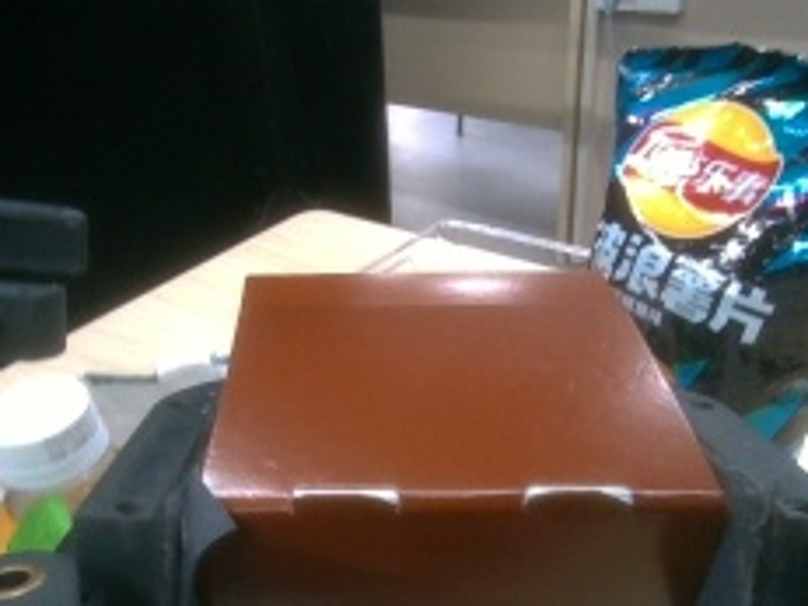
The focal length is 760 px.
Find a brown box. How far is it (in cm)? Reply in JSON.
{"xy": [459, 478], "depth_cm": 7.4}
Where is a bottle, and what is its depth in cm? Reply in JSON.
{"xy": [40, 429], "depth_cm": 19.9}
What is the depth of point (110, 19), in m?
1.265
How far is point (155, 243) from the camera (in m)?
1.479
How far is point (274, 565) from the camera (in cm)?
7.5
